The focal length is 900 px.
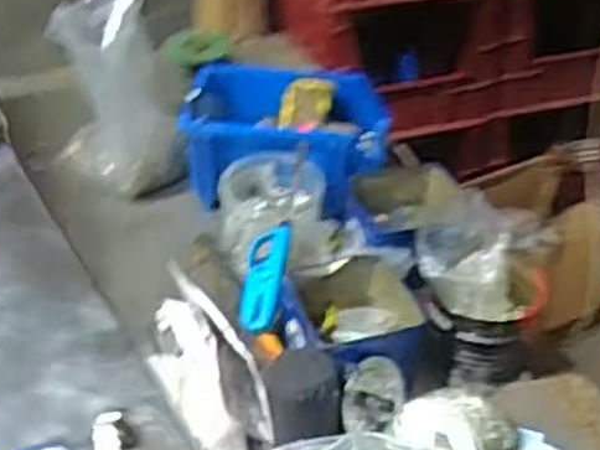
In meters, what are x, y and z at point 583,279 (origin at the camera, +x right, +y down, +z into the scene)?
(0.657, 0.127, 2.115)

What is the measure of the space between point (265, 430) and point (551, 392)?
0.983 feet

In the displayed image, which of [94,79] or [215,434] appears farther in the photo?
[94,79]

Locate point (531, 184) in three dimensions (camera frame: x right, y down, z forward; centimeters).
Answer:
(59.4, -10.5, 233.9)

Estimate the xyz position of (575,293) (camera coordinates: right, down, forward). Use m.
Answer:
(0.639, 0.158, 2.112)

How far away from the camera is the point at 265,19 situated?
86.94 inches

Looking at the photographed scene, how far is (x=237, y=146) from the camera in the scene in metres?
1.119

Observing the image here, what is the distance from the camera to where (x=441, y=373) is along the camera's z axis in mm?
923

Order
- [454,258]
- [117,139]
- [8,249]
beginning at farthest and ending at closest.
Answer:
[117,139]
[454,258]
[8,249]

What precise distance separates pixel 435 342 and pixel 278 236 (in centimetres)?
20.2

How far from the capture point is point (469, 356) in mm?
923

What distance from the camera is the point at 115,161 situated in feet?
3.836

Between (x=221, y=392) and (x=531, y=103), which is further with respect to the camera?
(x=531, y=103)

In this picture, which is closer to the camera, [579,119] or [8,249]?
[8,249]

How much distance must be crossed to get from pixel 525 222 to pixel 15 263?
2.105 m

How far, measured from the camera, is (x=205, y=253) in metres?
1.051

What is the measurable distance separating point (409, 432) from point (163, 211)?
52.8 cm

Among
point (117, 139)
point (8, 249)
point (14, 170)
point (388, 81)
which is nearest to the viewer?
point (8, 249)

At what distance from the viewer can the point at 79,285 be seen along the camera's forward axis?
0.327 metres

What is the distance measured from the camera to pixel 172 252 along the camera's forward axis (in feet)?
3.587

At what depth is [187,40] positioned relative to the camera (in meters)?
1.311

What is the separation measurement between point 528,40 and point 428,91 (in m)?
0.251

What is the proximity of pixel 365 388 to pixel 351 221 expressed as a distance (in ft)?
0.802
